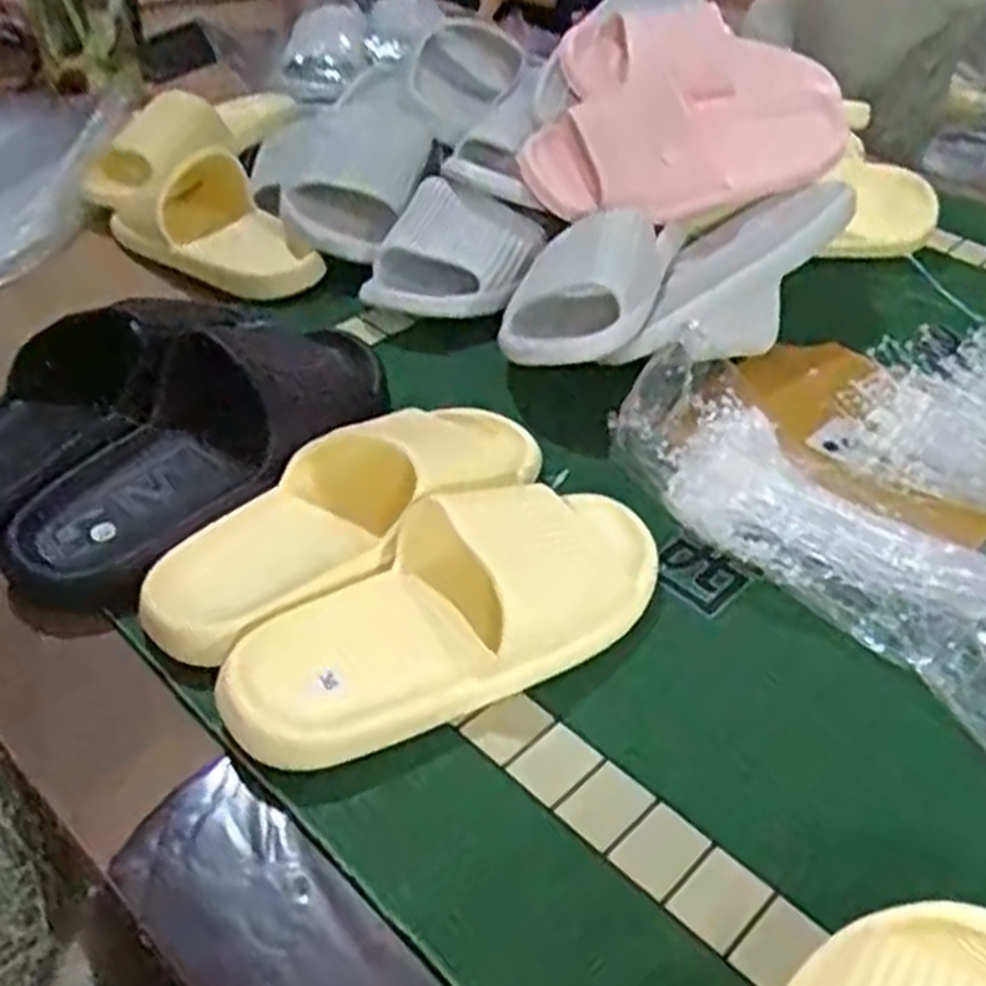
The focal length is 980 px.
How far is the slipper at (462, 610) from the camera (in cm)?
49.5
